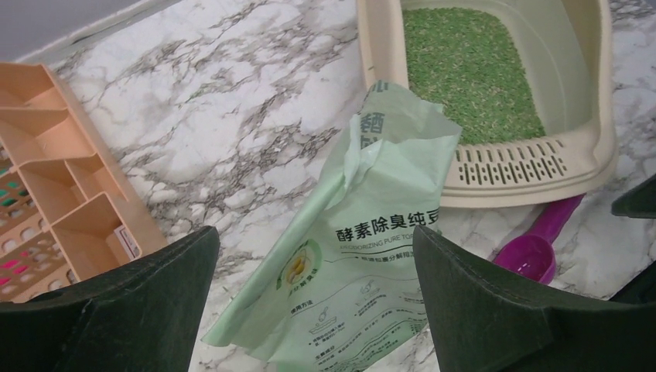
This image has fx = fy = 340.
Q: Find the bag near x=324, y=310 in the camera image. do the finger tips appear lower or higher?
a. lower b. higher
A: b
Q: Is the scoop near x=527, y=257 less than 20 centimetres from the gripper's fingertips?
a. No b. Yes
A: a
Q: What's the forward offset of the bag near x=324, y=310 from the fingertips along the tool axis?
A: 1.7 centimetres
